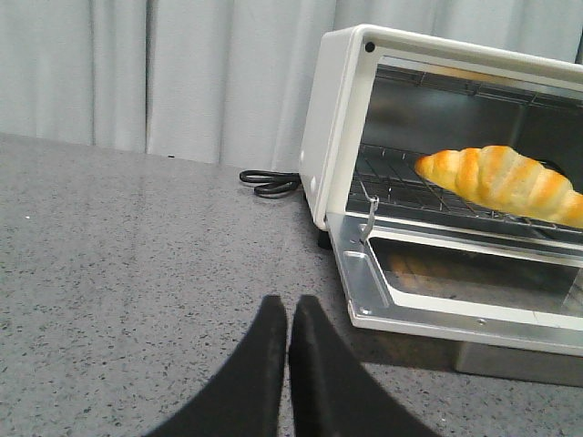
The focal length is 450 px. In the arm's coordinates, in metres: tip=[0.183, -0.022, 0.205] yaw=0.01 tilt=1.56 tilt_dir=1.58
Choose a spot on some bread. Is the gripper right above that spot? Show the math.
Bread: pixel (493, 177)
Where the gripper would land: below the image
Gap right in the image ≈ 0.177 m
Gap up in the image ≈ 0.259 m
Image right, in the arm's axes = (cos(yaw), sin(yaw)) = (cos(0.01), sin(0.01)) = (1.000, 0.010)
Image up, in the arm's axes = (-sin(yaw), cos(yaw)) = (-0.010, 1.000)
Move = gap right × image right + gap up × image up = 0.177 × (1.000, 0.010) + 0.259 × (-0.010, 1.000) = (0.174, 0.261) m
New position = tip + move = (0.183, -0.022) + (0.174, 0.261) = (0.357, 0.239) m
Distance to move = √(0.174² + 0.261²) = 0.314 m
Lined up (within 0.02 m)? 0.314 ≥ 0.02, so no
